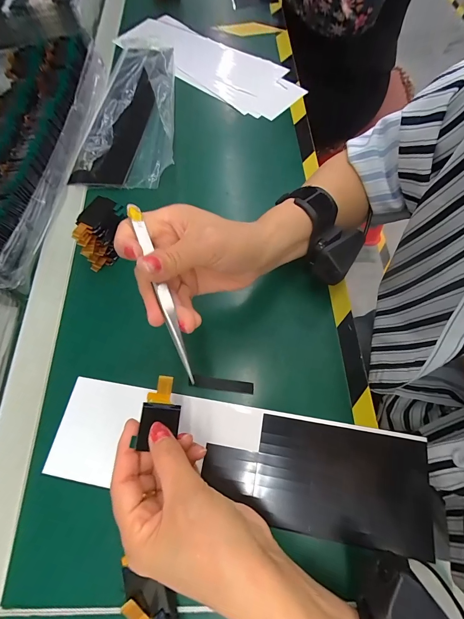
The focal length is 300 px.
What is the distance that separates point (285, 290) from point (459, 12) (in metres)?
2.456

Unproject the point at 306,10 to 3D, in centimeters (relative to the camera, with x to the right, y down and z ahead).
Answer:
(13.5, -54.4, 55.0)

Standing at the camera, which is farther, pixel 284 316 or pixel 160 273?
pixel 284 316

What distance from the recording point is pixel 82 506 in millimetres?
246

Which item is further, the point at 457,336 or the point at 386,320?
the point at 386,320

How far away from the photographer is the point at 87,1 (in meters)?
0.563

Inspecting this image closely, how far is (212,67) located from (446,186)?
517 mm

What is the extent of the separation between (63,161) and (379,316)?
447 mm

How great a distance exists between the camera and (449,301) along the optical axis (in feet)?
0.792

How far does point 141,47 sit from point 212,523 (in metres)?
0.685

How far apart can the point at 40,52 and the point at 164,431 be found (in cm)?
59.6

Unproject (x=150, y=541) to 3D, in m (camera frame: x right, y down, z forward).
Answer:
(-0.045, 0.130, 0.169)

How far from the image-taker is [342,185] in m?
0.303

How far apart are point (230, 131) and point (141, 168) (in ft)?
0.531

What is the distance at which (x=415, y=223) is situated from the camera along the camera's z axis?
266 millimetres

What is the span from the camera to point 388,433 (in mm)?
252

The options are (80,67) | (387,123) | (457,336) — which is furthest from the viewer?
(80,67)

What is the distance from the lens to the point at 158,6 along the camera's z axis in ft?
2.058

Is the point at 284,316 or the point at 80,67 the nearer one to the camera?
the point at 284,316

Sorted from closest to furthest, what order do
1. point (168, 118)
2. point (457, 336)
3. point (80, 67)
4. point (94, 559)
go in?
point (457, 336) < point (94, 559) < point (168, 118) < point (80, 67)

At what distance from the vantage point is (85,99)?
1.452 ft

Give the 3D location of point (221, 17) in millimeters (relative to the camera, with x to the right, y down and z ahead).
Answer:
(-25, -719, 744)

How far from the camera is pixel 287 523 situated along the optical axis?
265mm
